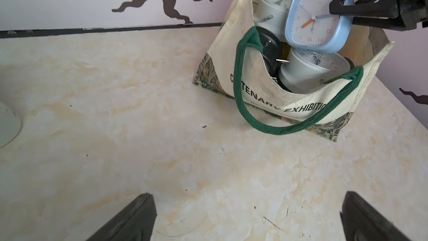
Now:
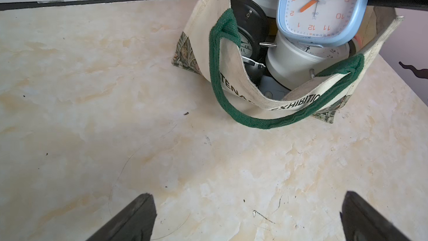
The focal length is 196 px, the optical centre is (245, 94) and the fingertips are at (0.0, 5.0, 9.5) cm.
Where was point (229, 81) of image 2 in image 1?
[249, 86]
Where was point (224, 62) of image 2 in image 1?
[247, 69]
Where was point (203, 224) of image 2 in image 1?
[218, 226]
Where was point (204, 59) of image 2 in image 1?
[227, 71]
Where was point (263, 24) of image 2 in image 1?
[276, 51]
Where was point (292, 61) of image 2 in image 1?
[303, 72]
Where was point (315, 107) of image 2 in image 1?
[323, 112]
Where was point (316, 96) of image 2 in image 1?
[323, 105]
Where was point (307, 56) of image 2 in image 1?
[316, 68]
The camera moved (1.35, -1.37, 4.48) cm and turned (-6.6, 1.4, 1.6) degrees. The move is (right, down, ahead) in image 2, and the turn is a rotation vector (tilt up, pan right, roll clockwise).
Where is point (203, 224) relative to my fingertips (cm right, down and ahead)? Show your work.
Match in image 1: (218, 226)
Lens distortion: small
Without the rotation = (218, 226) rotated by (6.6, -1.4, -1.6) degrees = (218, 196)
Disparity in y = 196 - 224 = -28 px
Pixels from centre = 196 - 94 = 102 px
Depth = (focal length * move down - pixels from centre * move ahead) / disparity = (196 * (-1.37) - 102 * 4.48) / (-28) = (-268.52 - 456.96) / (-28) = -725.48 / (-28) = 25.9 cm
Right of the camera ~ -5.5 cm
Down from the camera ~ 16.2 cm
From the fingertips = (right, down, depth) - fingertips = (-5.5, 16.2, 25.9) - (0.0, 5.0, 9.5) = (-5.5, 11.2, 16.4) cm
Would the fingertips close on that exact spot? no
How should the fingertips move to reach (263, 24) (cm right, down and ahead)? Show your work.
Match in image 1: (276, 51)
Lens distortion: small
Without the rotation = (276, 51) rotated by (6.6, -1.4, -1.6) degrees = (270, 26)
Disparity in x = 270 - 263 = 7 px, too small to triangulate
Depth by eye ~ 28.9 cm
Right of the camera ~ 2.7 cm
Down from the camera ~ -9.6 cm
From the fingertips = (right, down, depth) - fingertips = (2.7, -9.6, 28.9) - (0.0, 5.0, 9.5) = (2.7, -14.6, 19.4) cm
Would the fingertips close on that exact spot? no
